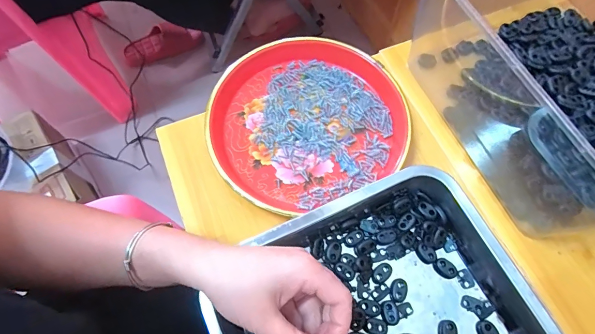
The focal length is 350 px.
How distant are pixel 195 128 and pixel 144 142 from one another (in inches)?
25.44

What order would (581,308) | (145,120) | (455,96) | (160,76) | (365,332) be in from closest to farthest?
1. (365,332)
2. (581,308)
3. (455,96)
4. (145,120)
5. (160,76)

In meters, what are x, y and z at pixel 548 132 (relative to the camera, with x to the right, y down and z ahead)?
(0.276, -0.038, 0.382)

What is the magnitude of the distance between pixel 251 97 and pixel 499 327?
0.360 meters

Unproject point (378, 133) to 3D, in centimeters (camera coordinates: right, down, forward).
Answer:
(9.4, -3.9, 40.3)

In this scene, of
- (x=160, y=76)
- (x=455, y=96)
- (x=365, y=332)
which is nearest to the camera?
(x=365, y=332)

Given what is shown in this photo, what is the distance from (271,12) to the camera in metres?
1.086

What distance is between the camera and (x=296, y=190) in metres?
0.377

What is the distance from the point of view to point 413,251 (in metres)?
0.357

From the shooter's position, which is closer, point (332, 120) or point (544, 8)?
point (332, 120)

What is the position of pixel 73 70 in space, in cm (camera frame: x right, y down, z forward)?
(-56.8, -24.5, 88.1)

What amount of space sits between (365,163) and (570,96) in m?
0.257

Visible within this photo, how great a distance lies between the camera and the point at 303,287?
0.810ft

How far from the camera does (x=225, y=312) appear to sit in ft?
0.806

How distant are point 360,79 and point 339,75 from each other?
0.028m

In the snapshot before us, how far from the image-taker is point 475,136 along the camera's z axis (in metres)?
0.406

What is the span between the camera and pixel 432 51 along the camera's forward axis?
0.467 meters

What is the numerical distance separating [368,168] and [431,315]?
0.523 ft

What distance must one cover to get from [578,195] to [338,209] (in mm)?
248

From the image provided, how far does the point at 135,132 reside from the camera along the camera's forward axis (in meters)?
0.975

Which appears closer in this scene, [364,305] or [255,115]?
[364,305]

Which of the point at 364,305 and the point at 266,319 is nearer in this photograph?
the point at 266,319

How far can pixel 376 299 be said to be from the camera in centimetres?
33.6
